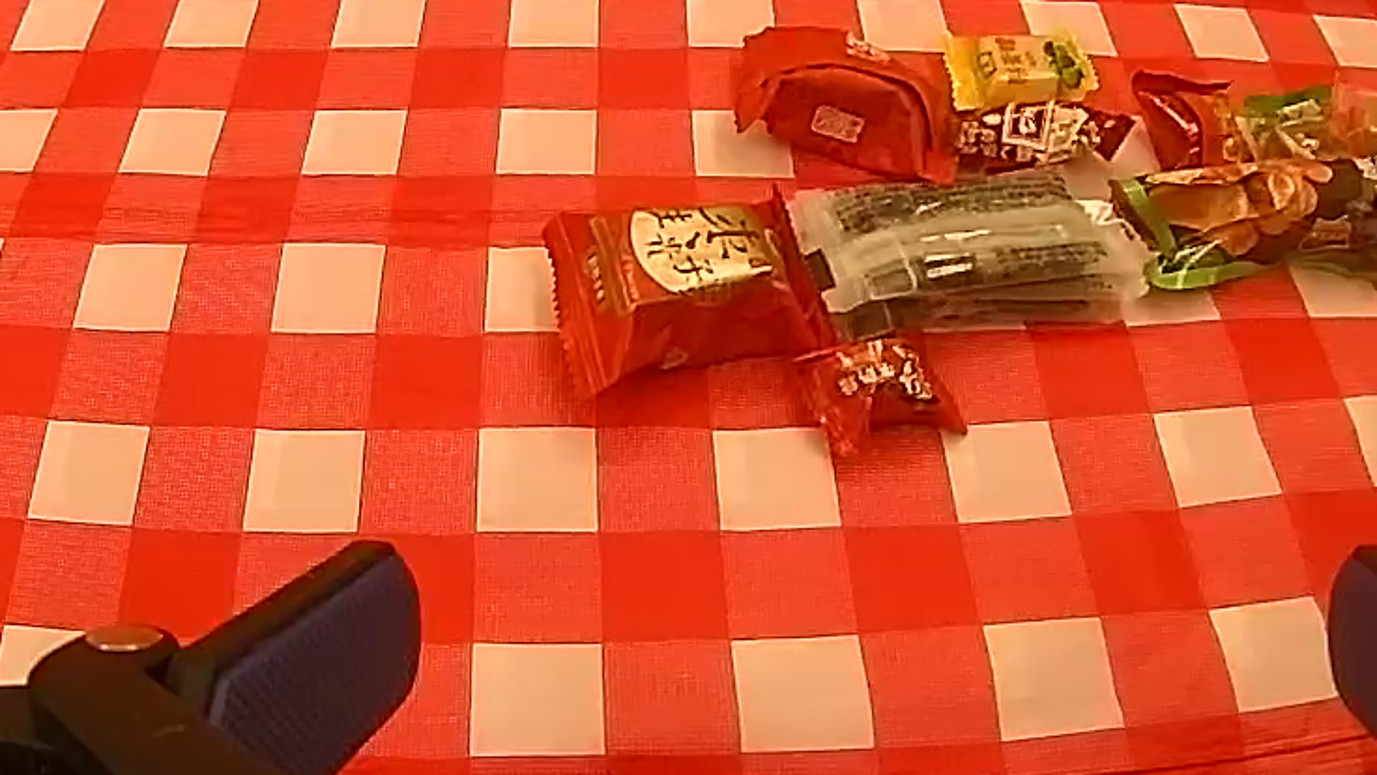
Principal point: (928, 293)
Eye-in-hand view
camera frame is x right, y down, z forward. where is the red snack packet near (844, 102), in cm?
(-0.8, -3.1, 38.4)
